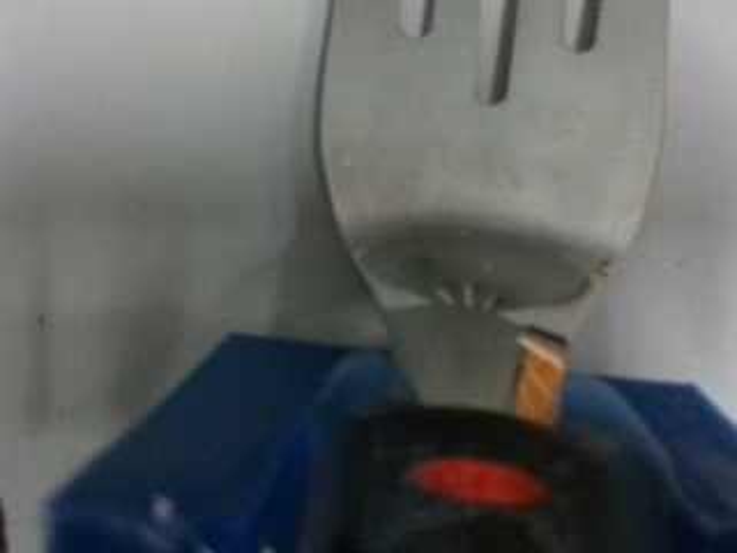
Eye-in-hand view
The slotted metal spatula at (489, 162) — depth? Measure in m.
I'd estimate 0.102 m.
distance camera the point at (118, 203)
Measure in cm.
11.4 cm or so.
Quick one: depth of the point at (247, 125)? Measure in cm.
It's roughly 11.4 cm from the lens.
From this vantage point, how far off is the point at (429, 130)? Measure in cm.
Maybe 10.2 cm.
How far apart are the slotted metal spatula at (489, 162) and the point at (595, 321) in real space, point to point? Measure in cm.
It comes to 3.4 cm.
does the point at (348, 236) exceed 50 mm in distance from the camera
Yes.
